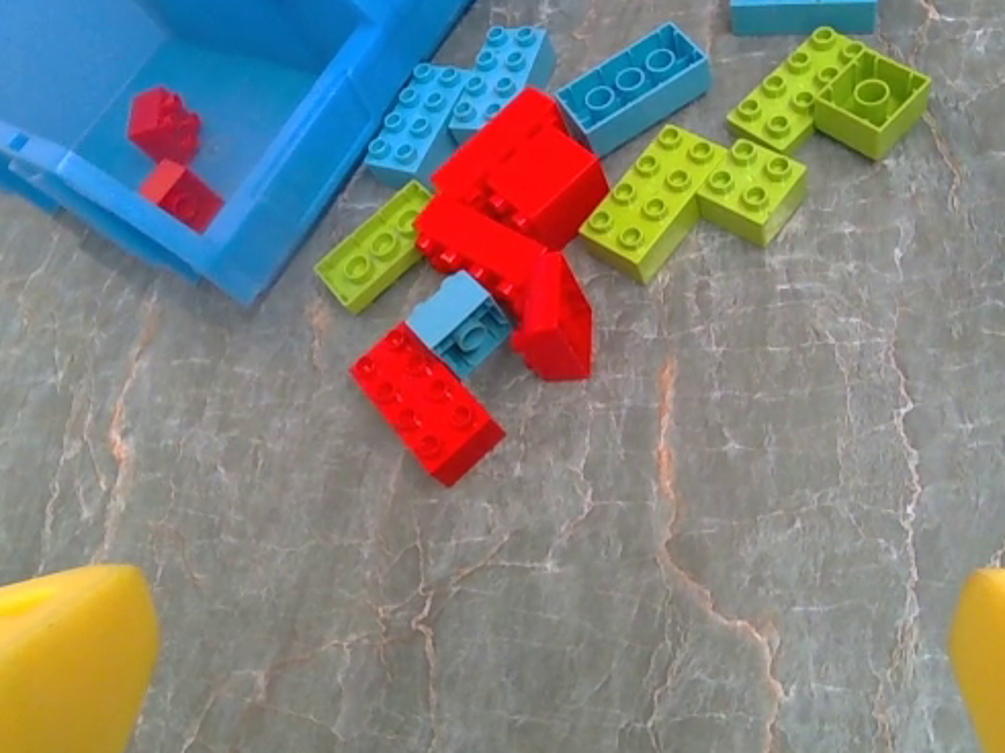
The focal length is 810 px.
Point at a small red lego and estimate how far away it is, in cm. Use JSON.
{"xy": [430, 408], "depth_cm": 31.4}
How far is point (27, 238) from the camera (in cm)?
47.2
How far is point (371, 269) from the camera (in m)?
0.368
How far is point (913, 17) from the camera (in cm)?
35.8
